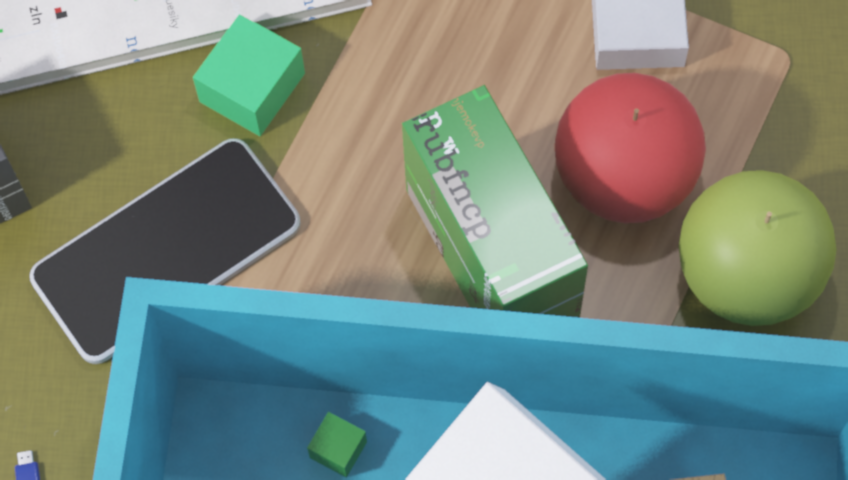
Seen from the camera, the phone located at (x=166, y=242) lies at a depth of 114.3 centimeters.
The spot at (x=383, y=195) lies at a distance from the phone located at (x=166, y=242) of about 12.3 centimeters.
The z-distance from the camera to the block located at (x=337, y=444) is 108.4 centimeters.
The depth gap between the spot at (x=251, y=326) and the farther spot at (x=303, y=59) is 16.7 centimeters.
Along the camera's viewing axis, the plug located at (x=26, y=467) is 110.3 centimeters out.
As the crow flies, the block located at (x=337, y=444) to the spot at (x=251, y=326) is 9.4 centimeters.
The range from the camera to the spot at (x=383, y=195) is 116.0 centimeters.
